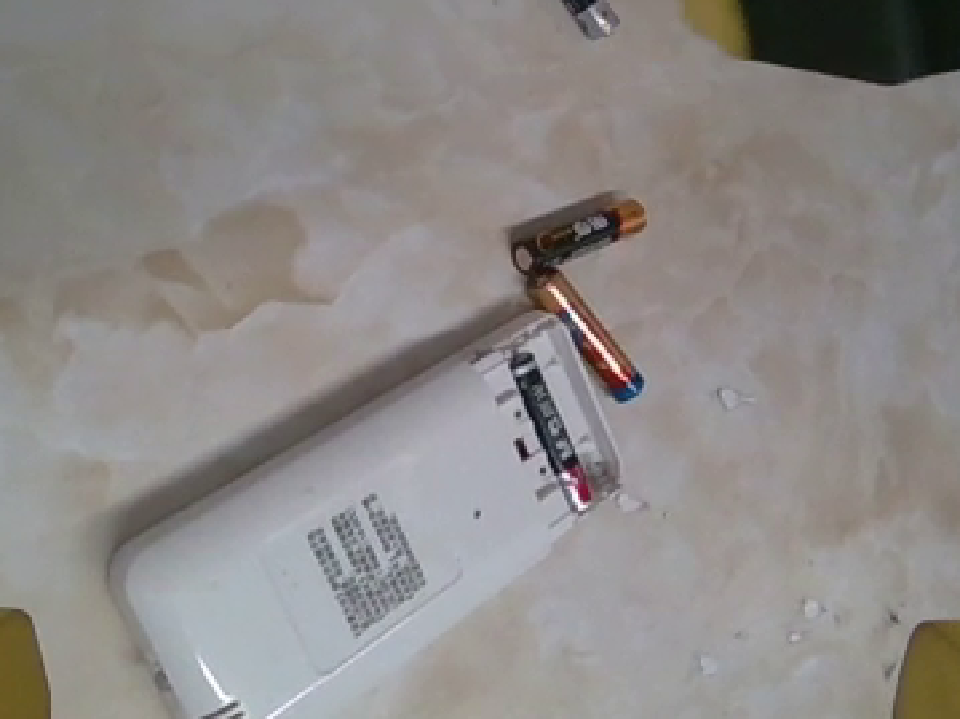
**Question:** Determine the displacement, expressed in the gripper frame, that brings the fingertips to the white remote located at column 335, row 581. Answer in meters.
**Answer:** 0.029 m to the left, 0.084 m down, 0.105 m forward

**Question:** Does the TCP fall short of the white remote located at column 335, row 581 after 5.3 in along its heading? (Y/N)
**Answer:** N

